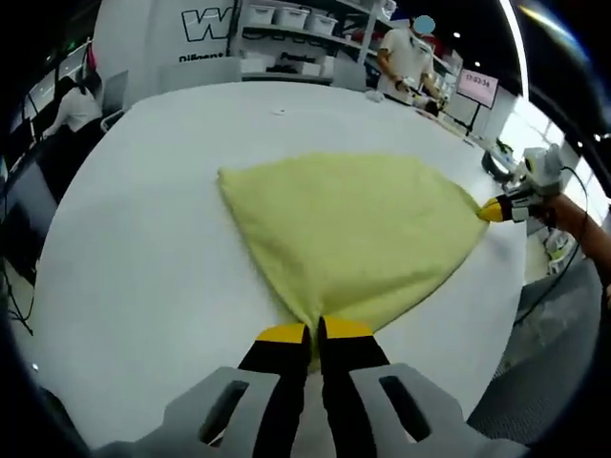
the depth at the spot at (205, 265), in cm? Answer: 13.7 cm
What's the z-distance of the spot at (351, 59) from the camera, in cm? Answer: 225.5 cm
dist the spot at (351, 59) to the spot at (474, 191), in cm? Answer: 314.6 cm
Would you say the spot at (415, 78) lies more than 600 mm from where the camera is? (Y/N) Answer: Y
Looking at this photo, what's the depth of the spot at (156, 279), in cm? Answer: 11.8 cm
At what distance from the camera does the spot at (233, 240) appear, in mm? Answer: 157 mm
